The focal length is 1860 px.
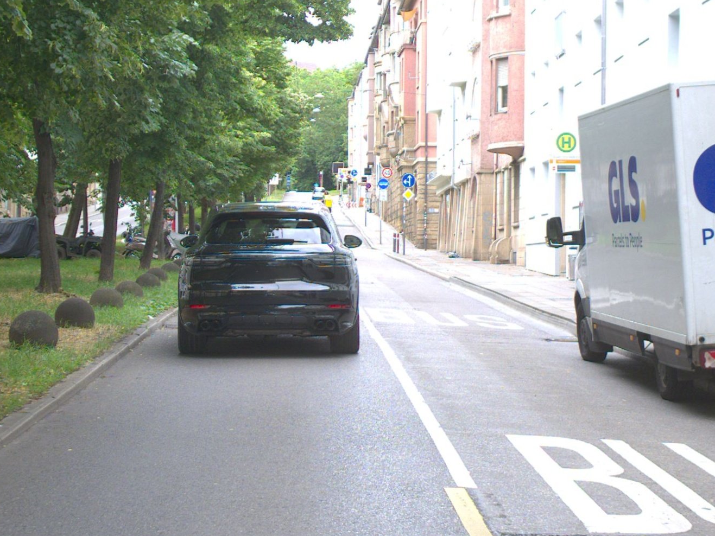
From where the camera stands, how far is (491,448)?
1292 centimetres

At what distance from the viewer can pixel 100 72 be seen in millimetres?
20081

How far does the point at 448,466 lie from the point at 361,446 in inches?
38.2

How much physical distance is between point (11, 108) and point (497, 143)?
47270mm

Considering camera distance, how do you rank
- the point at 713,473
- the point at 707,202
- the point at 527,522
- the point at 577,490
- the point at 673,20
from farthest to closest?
the point at 673,20 > the point at 707,202 > the point at 713,473 > the point at 577,490 > the point at 527,522

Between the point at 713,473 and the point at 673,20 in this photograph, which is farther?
the point at 673,20

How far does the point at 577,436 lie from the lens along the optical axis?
13853 millimetres

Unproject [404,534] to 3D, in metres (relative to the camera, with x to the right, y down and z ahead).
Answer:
(0.24, 1.33, 9.34)

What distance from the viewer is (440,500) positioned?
1058cm

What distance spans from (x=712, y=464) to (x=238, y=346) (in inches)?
316

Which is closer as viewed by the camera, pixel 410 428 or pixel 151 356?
pixel 410 428

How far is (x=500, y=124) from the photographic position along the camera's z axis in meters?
66.1

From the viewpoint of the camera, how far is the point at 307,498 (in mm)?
10464

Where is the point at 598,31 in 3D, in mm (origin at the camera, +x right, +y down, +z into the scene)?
(5682, -5547, 43990)

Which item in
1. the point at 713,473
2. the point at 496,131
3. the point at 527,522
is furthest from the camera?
the point at 496,131

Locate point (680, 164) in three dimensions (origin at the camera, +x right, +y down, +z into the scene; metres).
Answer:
(2.64, -0.84, 15.25)

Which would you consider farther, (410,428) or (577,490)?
(410,428)

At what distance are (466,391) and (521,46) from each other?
1678 inches

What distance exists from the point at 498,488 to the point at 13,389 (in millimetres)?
5271

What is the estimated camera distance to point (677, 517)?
1028 cm

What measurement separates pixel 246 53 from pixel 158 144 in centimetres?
657

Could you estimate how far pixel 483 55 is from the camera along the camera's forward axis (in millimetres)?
69536

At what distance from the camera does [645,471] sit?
12.2 m
